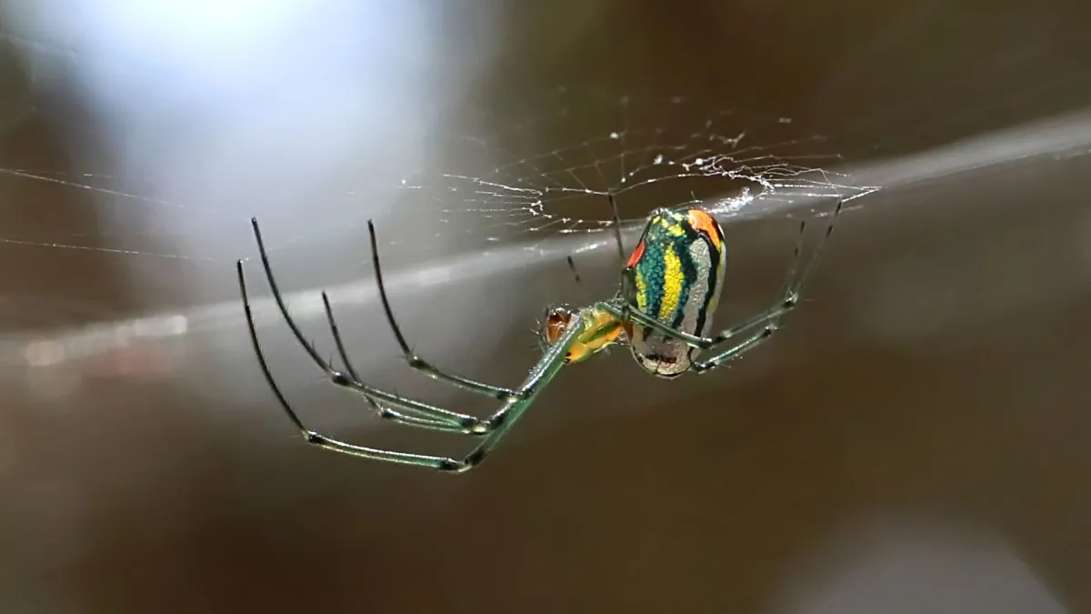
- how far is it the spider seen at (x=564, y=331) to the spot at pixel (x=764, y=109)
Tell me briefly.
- approx 2.6 cm
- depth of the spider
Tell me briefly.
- Looks like 4.2 cm.
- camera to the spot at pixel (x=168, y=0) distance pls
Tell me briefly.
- 6.3 cm from the camera.
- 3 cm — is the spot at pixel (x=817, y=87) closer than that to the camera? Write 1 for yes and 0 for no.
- 0
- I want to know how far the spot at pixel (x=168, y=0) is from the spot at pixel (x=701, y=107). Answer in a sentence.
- It comes to 3.1 cm.
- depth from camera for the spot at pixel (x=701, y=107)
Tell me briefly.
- Roughly 6.3 cm from the viewpoint.
